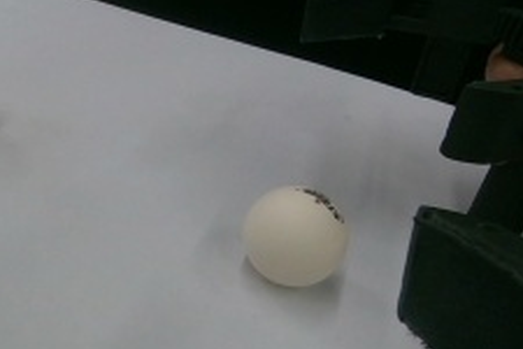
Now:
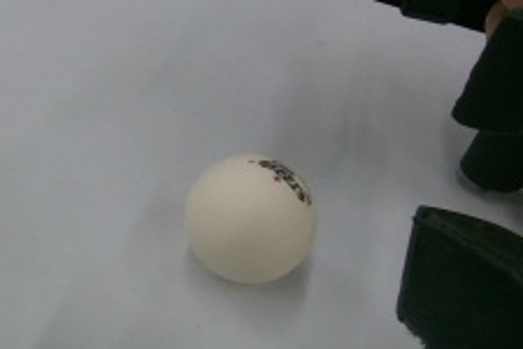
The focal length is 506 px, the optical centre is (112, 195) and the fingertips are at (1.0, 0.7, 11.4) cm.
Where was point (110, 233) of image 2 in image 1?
[180, 248]
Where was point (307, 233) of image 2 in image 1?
[341, 245]
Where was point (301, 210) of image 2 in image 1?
[336, 227]
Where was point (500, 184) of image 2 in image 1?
[503, 219]
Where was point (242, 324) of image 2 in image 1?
[288, 319]
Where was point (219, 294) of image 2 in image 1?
[268, 298]
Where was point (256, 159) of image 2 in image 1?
[301, 188]
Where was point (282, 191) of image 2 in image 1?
[321, 211]
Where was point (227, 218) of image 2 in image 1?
[279, 229]
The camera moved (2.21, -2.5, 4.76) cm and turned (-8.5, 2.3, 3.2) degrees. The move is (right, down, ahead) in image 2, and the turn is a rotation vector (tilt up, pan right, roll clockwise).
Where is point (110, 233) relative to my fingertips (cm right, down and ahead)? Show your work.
Match in image 1: (180, 248)
Lens distortion: small
With the camera's turn undone = (180, 248) rotated by (8.5, -2.3, -3.2) degrees = (160, 169)
Disparity in y = 169 - 233 = -64 px
Pixels from centre = 169 - 195 = -26 px
Depth = (focal length * move down - pixels from centre * move ahead) / disparity = (506 * (-2.5) - (-26) * 4.76) / (-64) = (-1265 - (-123.76)) / (-64) = -1141.24 / (-64) = 17.8 cm
Right of the camera = (x - centre x) * depth / focal length = (110 - 112) * 17.8 / 506 = -0.1 cm
Down from the camera = (y - centre y) * depth / focal length = (233 - 195) * 17.8 / 506 = 1.3 cm
Offset = (right, down, depth) - fingertips = (-0.1, 1.3, 17.8) - (1.0, 0.7, 11.4) = (-1.1, 0.6, 6.4) cm
Between the fingers? no
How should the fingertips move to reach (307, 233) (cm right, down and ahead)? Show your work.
Match in image 1: (341, 245)
Lens distortion: small
With the camera's turn undone = (341, 245) rotated by (8.5, -2.3, -3.2) degrees = (317, 158)
Disparity in y = 158 - 233 = -75 px
Pixels from centre = 158 - 195 = -37 px
Depth = (focal length * move down - pixels from centre * move ahead) / disparity = (506 * (-2.5) - (-37) * 4.76) / (-75) = (-1265 - (-176.12)) / (-75) = -1088.88 / (-75) = 14.5 cm
Right of the camera = (x - centre x) * depth / focal length = (307 - 112) * 14.5 / 506 = 5.6 cm
Down from the camera = (y - centre y) * depth / focal length = (233 - 195) * 14.5 / 506 = 1.1 cm
Offset = (right, down, depth) - fingertips = (5.6, 1.1, 14.5) - (1.0, 0.7, 11.4) = (4.6, 0.4, 3.1) cm
Between the fingers? no
